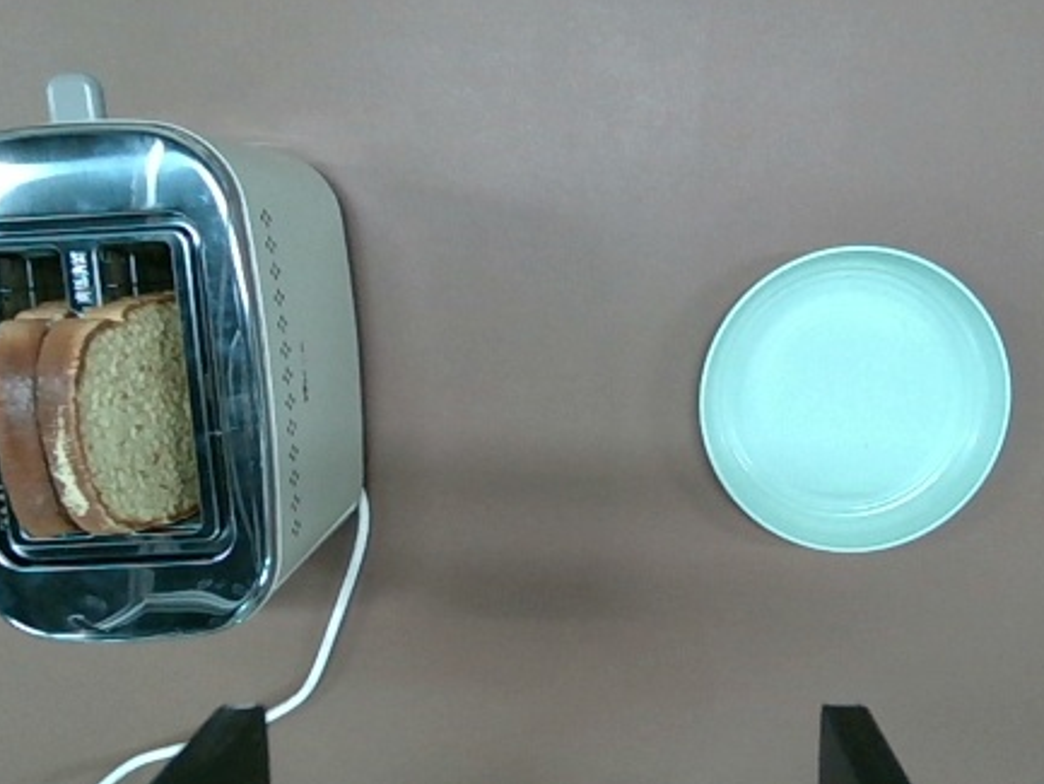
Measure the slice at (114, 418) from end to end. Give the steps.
True size ≈ 10.1 cm
Endpoints: (102, 308), (128, 531)
Apparent size = √((128 - 102)² + (531 - 308)²) = 225 px
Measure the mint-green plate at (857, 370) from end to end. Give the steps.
True size ≈ 19.9 cm
Endpoints: (700, 399), (1009, 399)
Apparent size = 1009 - 700 = 309 px
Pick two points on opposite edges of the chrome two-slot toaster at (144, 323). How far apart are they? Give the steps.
True size ≈ 24.4 cm
Endpoints: (122, 120), (179, 633)
Apparent size = √((179 - 122)² + (633 - 120)²) = 516 px
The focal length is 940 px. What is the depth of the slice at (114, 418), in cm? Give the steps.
Depth = focal length · true size / apparent size = 940 · 10.1 / 225 = 42.2 cm
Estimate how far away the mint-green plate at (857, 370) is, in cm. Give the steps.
Depth = focal length · true size / apparent size = 940 · 19.9 / 309 = 60.5 cm
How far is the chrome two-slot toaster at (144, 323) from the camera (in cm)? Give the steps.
Depth = focal length · true size / apparent size = 940 · 24.4 / 516 = 44.4 cm
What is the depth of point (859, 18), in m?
0.58
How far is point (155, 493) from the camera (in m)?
0.44
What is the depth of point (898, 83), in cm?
59.1
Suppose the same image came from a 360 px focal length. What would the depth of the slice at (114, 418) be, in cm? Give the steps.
Depth = focal length · true size / apparent size = 360 · 10.1 / 225 = 16.2 cm
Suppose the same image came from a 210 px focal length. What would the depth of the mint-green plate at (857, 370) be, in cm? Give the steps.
Depth = focal length · true size / apparent size = 210 · 19.9 / 309 = 13.5 cm
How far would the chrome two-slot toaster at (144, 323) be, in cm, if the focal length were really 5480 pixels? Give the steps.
Depth = focal length · true size / apparent size = 5480 · 24.4 / 516 = 259.1 cm
